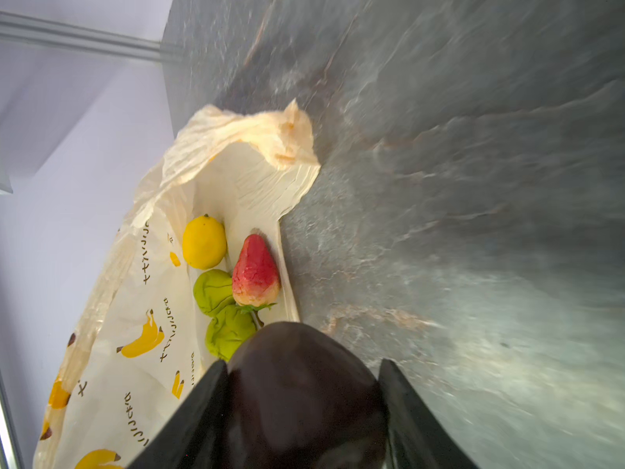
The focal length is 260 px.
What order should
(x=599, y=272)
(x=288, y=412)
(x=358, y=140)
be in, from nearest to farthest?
(x=288, y=412) < (x=599, y=272) < (x=358, y=140)

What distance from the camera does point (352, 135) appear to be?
177mm

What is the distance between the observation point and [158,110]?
610 millimetres

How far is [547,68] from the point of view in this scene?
0.100 metres

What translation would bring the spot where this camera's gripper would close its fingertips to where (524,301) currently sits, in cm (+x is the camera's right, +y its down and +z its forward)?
(9.7, -2.0, 2.4)

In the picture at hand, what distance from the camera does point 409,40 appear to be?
0.446ft

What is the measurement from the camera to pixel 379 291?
7.22 inches

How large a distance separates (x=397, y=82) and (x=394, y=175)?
48 mm

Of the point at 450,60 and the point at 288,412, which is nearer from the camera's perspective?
the point at 288,412

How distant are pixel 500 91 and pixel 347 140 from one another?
89 mm

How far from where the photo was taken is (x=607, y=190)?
0.094 metres

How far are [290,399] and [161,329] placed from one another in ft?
1.076

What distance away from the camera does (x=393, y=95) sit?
5.85 inches

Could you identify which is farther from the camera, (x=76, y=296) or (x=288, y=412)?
(x=76, y=296)

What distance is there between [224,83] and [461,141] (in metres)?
0.300

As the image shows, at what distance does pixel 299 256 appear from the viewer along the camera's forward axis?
256 millimetres

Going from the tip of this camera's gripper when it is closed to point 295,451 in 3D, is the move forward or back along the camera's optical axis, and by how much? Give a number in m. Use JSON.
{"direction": "back", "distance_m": 0.027}

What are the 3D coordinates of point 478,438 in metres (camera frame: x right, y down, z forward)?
(0.089, 0.102, 0.149)

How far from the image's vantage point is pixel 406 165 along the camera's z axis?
15.1 centimetres

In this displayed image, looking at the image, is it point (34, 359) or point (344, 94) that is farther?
point (34, 359)

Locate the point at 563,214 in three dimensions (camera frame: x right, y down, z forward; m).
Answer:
(0.095, -0.007, 0.105)

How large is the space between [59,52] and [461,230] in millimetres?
782

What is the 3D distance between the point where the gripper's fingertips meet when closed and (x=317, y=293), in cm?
14.8

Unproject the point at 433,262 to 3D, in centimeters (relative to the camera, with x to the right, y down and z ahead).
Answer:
(6.7, 1.4, 14.9)

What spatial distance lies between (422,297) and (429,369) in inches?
1.66

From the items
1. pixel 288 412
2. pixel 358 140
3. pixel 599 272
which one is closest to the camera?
pixel 288 412

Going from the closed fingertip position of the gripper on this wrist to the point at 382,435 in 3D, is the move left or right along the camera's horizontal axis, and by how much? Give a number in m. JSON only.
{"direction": "right", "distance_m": 0.026}
